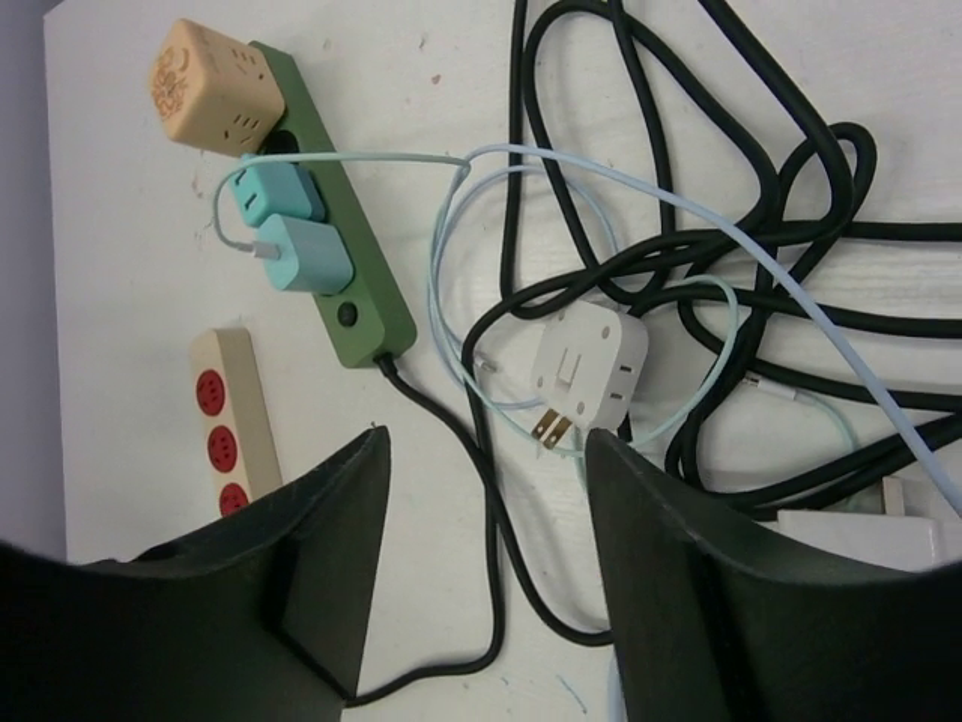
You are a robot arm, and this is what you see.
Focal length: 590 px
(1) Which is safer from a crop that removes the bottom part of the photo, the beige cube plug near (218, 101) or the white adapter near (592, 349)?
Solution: the beige cube plug
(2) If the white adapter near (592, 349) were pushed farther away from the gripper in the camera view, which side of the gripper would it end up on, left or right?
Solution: right
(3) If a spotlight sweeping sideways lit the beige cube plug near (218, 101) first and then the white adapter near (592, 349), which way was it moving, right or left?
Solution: right
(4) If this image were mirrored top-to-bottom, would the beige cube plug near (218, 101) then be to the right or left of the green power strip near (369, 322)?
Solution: left
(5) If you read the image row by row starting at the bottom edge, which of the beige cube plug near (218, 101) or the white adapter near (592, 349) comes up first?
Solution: the white adapter
